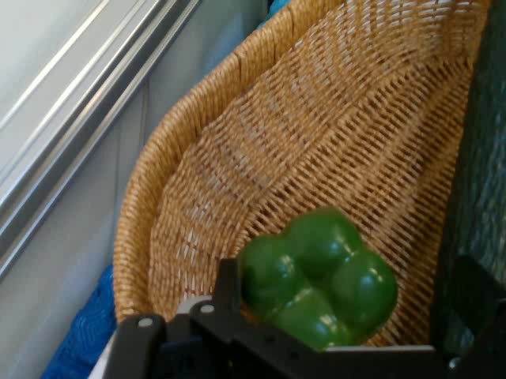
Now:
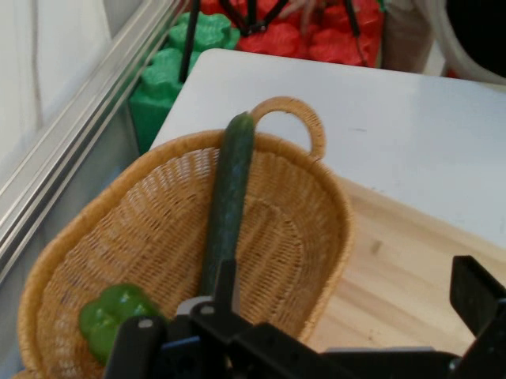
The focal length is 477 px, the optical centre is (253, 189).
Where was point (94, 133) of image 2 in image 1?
out of view
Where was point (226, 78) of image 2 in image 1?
out of view
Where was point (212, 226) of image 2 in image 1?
[484, 110]
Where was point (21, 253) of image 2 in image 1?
[121, 114]
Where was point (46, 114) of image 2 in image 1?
out of view
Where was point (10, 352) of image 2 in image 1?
[99, 242]
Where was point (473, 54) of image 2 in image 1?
out of view
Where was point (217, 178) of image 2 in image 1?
[499, 15]
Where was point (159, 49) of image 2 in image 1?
out of view
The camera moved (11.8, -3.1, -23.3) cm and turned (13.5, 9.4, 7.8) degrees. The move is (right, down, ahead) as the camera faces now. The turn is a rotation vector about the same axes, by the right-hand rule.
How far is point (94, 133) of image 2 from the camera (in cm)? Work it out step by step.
Match in image 1: out of view, so can't triangulate
Estimated depth ≈ 77.7 cm
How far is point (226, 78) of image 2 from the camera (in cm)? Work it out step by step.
Match in image 1: out of view, so can't triangulate
Estimated depth ≈ 81.2 cm
